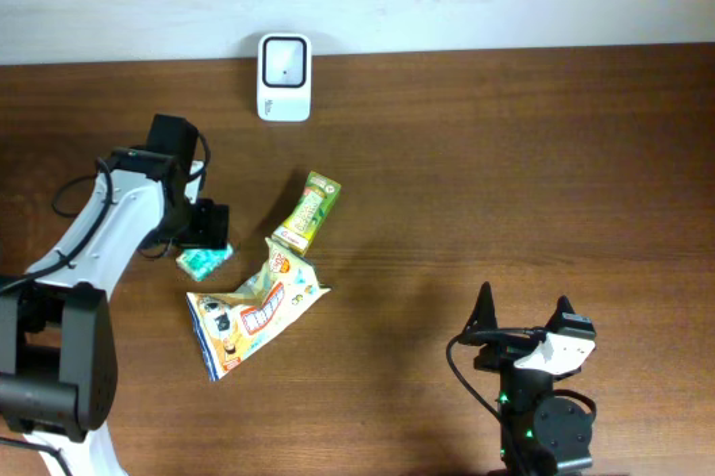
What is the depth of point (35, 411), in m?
0.49
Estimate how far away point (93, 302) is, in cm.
47.0
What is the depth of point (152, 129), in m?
0.72
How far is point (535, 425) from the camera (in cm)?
59.6
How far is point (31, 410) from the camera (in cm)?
49.0
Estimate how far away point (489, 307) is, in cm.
72.3
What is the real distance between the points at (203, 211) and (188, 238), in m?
0.04
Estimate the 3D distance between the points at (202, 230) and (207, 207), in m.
0.03
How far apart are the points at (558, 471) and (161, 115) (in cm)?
56.4
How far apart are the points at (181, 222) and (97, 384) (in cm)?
31.0
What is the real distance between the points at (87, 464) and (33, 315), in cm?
15.6
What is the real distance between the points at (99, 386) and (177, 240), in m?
0.34
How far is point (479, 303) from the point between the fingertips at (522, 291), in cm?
5.8
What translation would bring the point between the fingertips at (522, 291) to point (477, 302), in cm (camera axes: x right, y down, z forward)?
-5.8, 1.3, -0.7
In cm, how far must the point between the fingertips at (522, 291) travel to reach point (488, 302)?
6.4
